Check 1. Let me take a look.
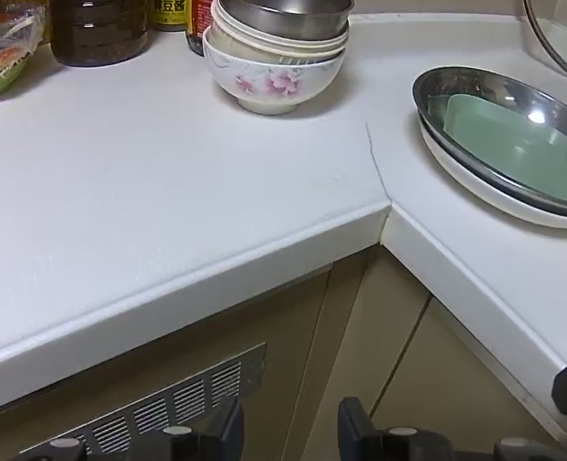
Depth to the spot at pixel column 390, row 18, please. about 21.7 inches
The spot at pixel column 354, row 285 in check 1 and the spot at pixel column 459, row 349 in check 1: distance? about 4.8 inches
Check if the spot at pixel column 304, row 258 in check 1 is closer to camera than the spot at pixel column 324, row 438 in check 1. yes
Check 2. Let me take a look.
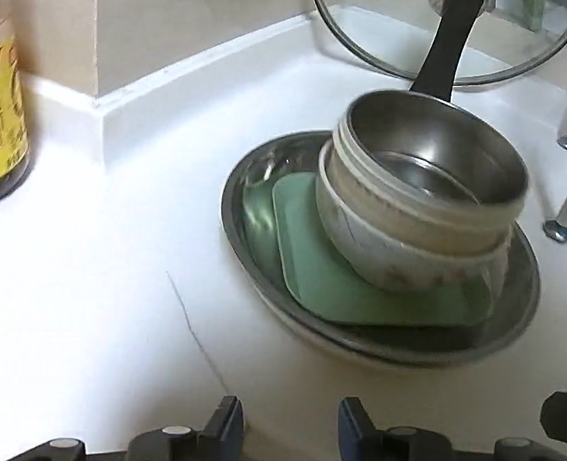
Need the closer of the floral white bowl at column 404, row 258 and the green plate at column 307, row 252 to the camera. the floral white bowl
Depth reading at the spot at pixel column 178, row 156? about 16.9 inches
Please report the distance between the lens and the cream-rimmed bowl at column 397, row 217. about 10.0 inches
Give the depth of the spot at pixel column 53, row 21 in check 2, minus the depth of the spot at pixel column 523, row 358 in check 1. 2.0 inches
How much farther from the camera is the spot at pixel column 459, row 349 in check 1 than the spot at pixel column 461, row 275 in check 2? 4.3 inches
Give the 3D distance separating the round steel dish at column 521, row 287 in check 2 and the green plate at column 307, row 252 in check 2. about 5.6 inches
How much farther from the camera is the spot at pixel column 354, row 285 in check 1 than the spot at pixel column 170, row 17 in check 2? 2.5 inches
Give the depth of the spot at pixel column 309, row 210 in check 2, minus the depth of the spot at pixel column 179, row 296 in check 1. 2.6 inches
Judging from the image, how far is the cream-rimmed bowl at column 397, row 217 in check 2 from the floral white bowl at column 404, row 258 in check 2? about 0.9 inches
